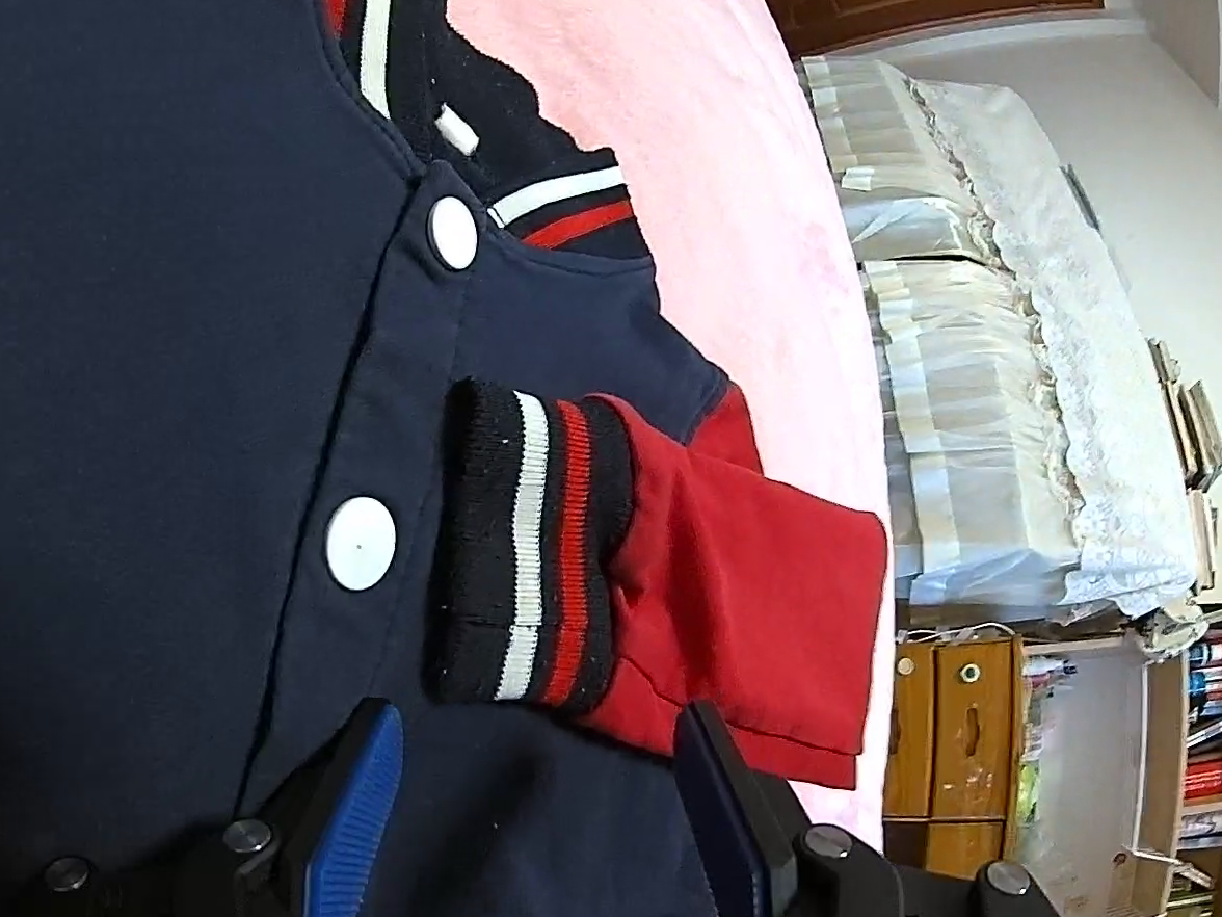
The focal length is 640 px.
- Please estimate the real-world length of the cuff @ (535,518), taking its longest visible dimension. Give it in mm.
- 62 millimeters.
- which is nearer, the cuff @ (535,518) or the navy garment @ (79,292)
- The navy garment.
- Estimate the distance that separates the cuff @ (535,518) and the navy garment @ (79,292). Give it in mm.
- 92 millimeters.
